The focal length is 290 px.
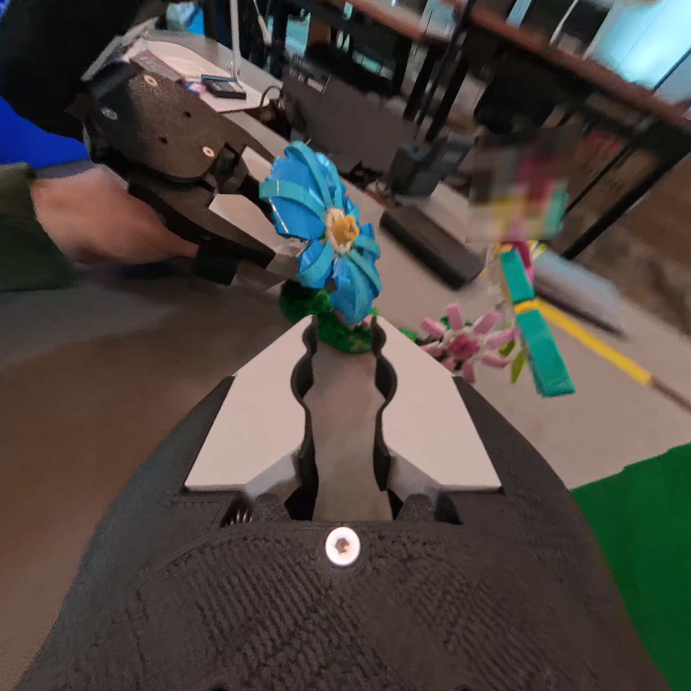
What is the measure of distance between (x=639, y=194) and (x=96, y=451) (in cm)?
203.7

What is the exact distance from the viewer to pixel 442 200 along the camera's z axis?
1.511 feet

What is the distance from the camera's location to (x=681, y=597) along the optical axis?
0.120 m

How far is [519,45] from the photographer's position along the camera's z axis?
1.076 metres

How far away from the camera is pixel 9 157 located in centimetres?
23.5

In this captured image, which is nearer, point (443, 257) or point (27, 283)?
point (27, 283)

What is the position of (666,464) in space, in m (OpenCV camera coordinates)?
(0.172, 0.064, 0.156)

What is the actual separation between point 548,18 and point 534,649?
2.725m

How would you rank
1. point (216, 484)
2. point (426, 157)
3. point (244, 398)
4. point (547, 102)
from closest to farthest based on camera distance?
point (216, 484) → point (244, 398) → point (426, 157) → point (547, 102)

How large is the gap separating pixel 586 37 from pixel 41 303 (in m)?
2.825

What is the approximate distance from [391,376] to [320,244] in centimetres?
9.8

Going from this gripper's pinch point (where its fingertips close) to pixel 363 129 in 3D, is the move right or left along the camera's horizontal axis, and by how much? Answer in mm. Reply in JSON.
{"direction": "right", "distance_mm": 29}

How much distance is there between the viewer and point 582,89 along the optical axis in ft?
3.693

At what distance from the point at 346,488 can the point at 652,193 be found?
4.022 metres

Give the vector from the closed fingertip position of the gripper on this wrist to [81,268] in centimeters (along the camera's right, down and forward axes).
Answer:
(-18.3, -4.0, 4.8)

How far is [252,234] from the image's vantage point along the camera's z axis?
0.535 ft

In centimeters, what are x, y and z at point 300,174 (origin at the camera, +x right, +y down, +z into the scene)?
(-2.5, -9.5, 16.2)

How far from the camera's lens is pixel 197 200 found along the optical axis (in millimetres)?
148

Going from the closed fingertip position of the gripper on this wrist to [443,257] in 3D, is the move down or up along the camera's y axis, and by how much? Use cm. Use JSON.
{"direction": "up", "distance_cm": 8.5}

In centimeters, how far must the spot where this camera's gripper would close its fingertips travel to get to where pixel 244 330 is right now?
10.2

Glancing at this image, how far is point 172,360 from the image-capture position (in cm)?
19.1

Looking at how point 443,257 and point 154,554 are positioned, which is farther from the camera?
point 443,257

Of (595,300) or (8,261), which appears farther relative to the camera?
(595,300)

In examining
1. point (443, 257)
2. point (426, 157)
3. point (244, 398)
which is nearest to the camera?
point (244, 398)

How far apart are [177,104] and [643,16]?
3.785 meters

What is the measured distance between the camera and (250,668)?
38 millimetres

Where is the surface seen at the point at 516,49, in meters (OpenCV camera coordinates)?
(0.672, -1.166, 1.141)
